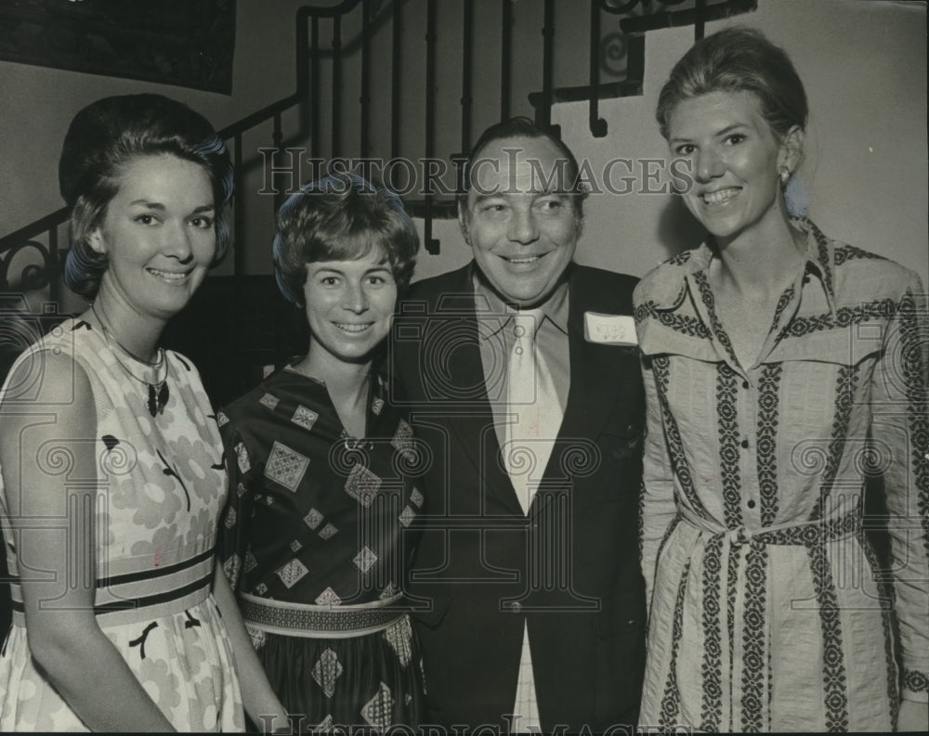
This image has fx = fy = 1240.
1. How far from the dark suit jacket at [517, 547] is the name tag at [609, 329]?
1.0 ft
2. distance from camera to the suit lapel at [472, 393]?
5.5 ft
